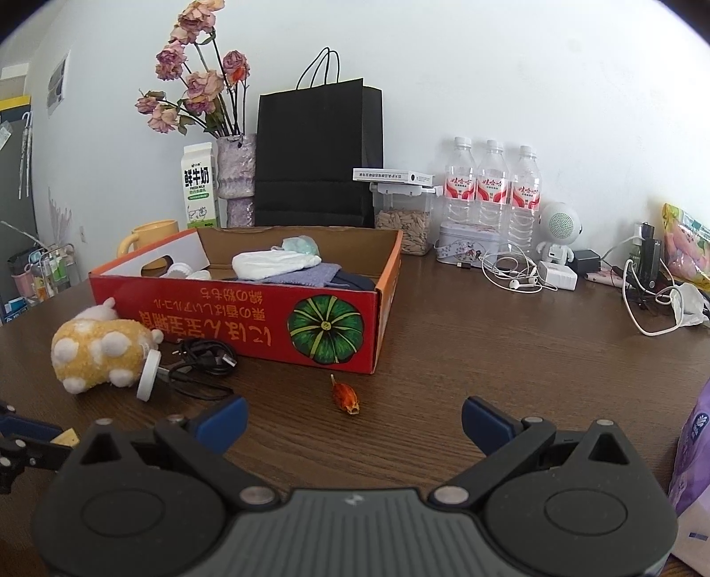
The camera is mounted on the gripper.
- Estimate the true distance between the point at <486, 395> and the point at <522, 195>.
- 445 millimeters
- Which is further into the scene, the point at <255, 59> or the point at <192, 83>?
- the point at <255, 59>
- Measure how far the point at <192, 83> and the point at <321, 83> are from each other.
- 280 millimeters
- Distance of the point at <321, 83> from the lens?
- 586 millimeters
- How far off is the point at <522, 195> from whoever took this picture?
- 511 millimeters
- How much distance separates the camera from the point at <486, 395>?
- 234 millimeters
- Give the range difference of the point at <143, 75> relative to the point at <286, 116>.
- 187 millimeters
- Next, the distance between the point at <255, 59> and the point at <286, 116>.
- 280 millimeters
